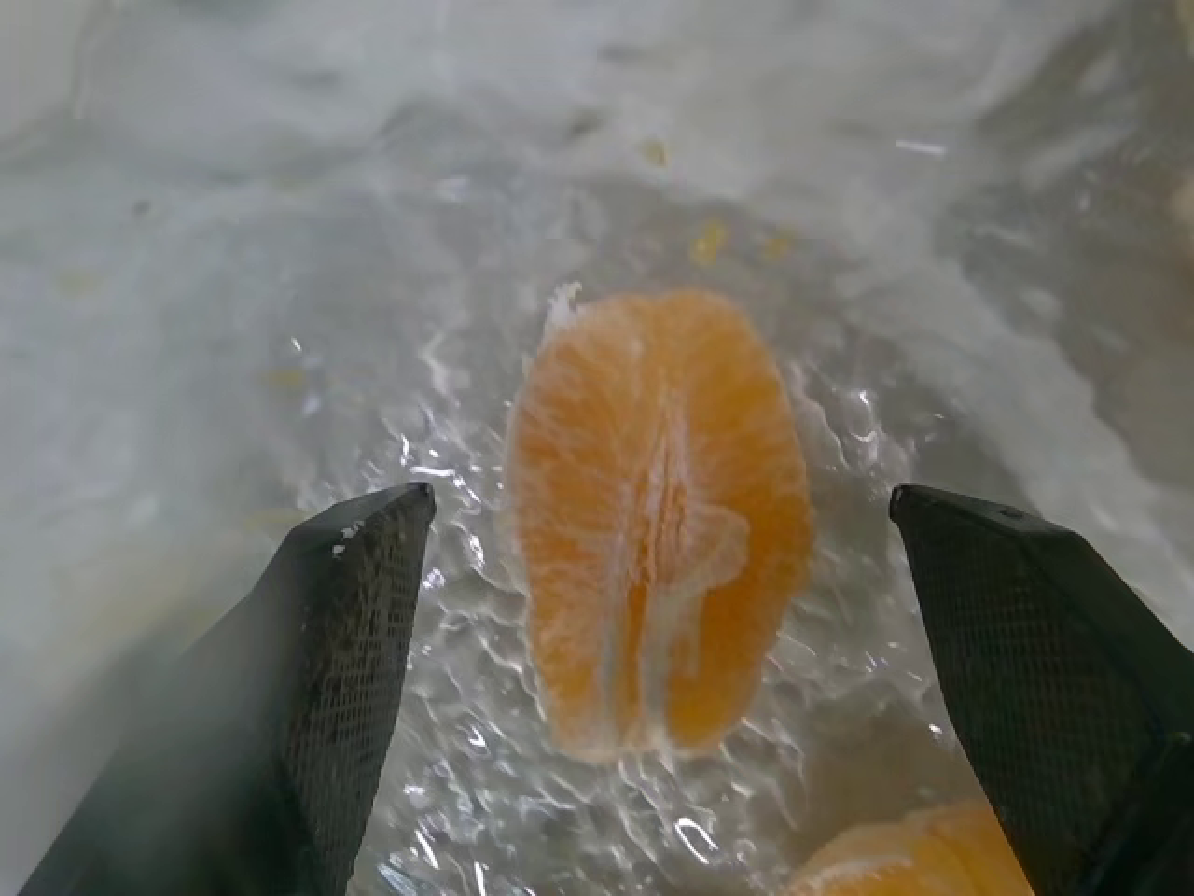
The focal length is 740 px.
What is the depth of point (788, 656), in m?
0.105
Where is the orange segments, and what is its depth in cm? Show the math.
Position in the image: (659, 514)
Endpoints: (516, 541), (810, 505)
Span in pixels = √((810 - 516)² + (541 - 505)²) = 296 px
Real span ≈ 4.0 cm
Depth = focal length × real span / span in pixels = 740 × 4.0 / 296 = 10.0 cm
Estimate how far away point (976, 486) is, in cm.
10.3
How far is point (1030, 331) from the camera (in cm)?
10.1
